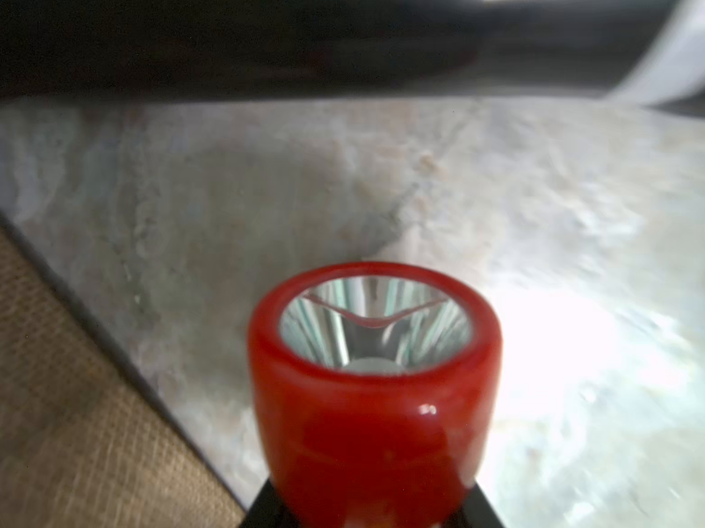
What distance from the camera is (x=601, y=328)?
8.6cm

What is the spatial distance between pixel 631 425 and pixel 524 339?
0.049 meters

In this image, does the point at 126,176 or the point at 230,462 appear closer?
the point at 126,176

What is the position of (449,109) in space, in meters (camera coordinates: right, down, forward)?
(0.024, -0.035, 0.073)

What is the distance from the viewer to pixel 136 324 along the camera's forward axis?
102 mm

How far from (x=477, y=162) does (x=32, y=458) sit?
0.434ft

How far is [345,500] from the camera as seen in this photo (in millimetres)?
55

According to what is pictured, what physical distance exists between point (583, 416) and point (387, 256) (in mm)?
83

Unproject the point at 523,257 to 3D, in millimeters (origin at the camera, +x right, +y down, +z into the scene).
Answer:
(48, -2, 82)

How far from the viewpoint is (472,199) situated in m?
0.079

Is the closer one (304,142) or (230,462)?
(304,142)

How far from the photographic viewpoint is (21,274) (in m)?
0.091

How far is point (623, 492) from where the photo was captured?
0.335 feet

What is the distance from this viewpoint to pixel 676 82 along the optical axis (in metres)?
0.043

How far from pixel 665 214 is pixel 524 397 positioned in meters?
0.063

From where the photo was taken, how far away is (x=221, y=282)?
0.310 ft

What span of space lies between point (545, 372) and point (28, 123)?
6.41 inches

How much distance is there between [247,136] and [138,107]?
2.9cm

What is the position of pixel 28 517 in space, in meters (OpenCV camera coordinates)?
(-0.079, 0.058, 0.078)

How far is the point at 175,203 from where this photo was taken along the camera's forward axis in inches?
3.50
